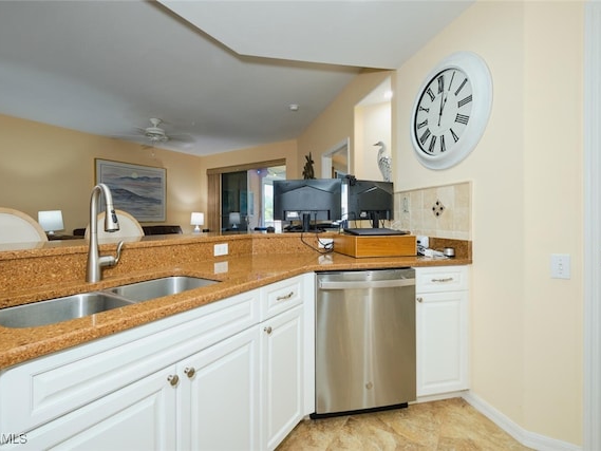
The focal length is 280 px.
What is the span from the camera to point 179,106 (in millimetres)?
3882

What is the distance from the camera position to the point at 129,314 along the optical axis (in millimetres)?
754

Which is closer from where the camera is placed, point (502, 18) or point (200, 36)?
point (502, 18)

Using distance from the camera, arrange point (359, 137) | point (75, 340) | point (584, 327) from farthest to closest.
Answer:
point (359, 137)
point (584, 327)
point (75, 340)

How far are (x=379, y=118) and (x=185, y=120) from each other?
3.07 meters

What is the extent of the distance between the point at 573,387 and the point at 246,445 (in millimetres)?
1527

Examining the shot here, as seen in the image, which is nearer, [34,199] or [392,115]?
[392,115]

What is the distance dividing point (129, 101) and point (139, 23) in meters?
1.87

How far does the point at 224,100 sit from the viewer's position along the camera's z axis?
3.70m

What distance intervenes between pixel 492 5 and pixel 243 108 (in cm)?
303

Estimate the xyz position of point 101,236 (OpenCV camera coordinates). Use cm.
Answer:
(-142, 8, 198)

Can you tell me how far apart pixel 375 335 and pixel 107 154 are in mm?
5913

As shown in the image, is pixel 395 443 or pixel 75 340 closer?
pixel 75 340

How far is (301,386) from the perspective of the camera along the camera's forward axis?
1482 millimetres

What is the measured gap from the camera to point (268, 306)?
1.26 m

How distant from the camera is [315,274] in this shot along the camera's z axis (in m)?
1.55

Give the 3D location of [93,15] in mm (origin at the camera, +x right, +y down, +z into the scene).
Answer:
(-1558, -1579, 2087)

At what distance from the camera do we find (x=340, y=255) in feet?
6.48

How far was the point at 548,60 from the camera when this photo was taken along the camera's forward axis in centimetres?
143

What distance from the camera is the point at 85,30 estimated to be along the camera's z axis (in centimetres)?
226

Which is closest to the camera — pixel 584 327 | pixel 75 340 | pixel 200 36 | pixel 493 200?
pixel 75 340

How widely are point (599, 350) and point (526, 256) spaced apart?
480 mm

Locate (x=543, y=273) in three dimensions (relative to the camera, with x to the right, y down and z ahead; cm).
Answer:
(119, 23, 144)
